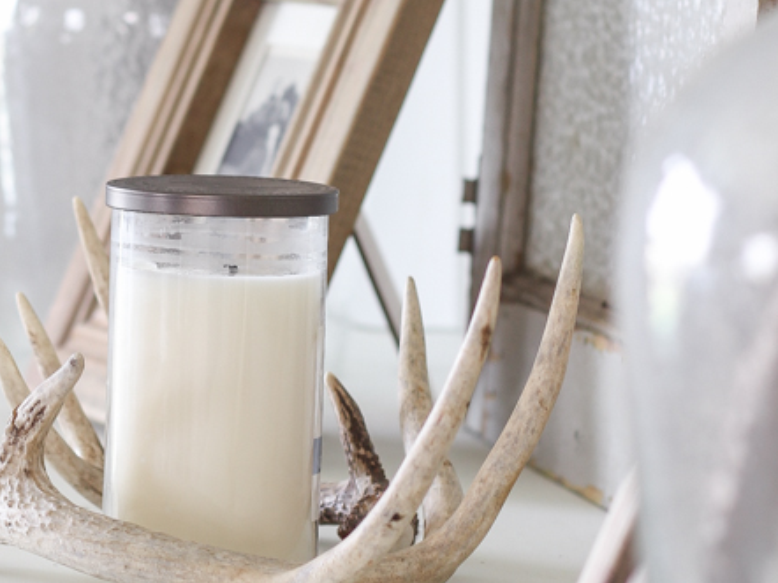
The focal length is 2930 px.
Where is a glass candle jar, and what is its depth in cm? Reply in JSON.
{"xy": [219, 358], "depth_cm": 121.7}
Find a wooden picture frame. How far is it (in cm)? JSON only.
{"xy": [347, 76], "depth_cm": 143.3}
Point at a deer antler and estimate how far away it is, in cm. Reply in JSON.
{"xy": [249, 578], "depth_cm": 117.5}
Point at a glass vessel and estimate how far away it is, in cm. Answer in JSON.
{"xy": [94, 16], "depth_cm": 165.1}
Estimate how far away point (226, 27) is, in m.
1.554
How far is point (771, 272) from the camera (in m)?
0.878
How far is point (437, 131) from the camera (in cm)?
203.8
